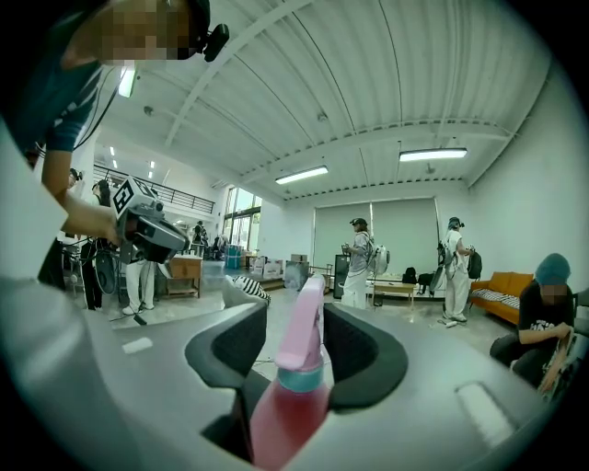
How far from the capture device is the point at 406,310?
227.9 centimetres

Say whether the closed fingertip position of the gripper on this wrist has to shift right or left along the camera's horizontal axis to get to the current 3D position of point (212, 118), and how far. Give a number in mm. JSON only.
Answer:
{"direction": "left", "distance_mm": 1335}

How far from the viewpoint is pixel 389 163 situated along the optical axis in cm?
252.7

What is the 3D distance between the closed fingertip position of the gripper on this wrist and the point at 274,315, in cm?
252.4

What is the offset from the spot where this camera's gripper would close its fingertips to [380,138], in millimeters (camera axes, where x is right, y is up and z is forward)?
(1408, 1613, 1645)

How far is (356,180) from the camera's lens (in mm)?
3511

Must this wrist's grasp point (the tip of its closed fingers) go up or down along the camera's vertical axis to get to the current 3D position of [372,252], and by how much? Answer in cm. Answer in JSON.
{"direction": "down", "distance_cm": 21.2}

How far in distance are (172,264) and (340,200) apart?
15.440ft

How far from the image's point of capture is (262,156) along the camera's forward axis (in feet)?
9.382

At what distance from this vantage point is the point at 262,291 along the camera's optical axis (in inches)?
95.22

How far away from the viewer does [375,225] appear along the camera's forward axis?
3770 millimetres

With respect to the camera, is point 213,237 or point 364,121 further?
point 213,237

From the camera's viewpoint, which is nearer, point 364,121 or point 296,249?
point 364,121

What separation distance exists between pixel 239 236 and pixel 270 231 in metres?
1.944

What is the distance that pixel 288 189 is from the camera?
14.657 ft

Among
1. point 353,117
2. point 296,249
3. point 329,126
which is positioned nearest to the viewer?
point 353,117

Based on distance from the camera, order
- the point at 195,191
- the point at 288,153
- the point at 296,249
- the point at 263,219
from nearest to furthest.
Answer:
the point at 288,153 → the point at 296,249 → the point at 263,219 → the point at 195,191

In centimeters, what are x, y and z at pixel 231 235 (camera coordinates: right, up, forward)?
(-322.2, 2.3, 692.5)

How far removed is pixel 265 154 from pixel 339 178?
6.547 feet

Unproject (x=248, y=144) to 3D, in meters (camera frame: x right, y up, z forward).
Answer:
(-0.894, 1.834, 2.458)

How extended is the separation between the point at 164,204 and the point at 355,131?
30.315ft

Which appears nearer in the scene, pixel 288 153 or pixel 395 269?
pixel 288 153

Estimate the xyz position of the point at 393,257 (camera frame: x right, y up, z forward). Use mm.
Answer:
(2833, -613, 3422)

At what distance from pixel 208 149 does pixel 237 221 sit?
15.157 ft

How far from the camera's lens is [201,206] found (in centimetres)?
763.0

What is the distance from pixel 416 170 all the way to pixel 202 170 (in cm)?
518.2

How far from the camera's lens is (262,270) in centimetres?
475.3
